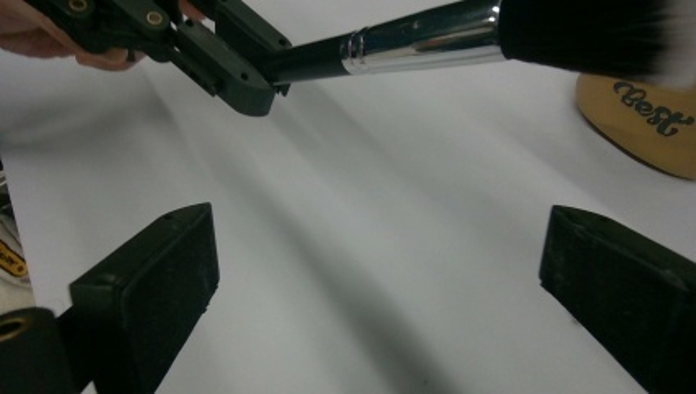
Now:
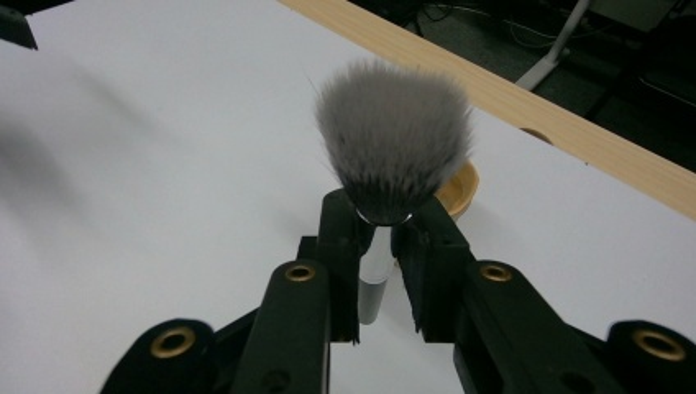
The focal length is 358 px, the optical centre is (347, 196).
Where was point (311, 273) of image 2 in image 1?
on the gripper
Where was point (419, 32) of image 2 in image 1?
out of view
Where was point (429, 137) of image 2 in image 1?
moved
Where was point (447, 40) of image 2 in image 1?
out of view
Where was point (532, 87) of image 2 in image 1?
out of view
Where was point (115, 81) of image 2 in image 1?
out of view
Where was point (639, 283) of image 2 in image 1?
out of view
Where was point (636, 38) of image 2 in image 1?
out of view
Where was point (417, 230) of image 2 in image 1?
on the gripper
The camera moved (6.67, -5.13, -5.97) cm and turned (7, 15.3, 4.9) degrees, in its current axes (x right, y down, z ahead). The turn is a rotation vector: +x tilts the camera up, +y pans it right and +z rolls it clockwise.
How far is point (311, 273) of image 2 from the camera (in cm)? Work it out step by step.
Match in image 1: it moves with the camera, so can't triangulate
Depth ≈ 7.2 cm
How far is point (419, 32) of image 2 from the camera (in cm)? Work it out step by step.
Match in image 1: out of view, so can't triangulate
Depth ≈ 160.9 cm
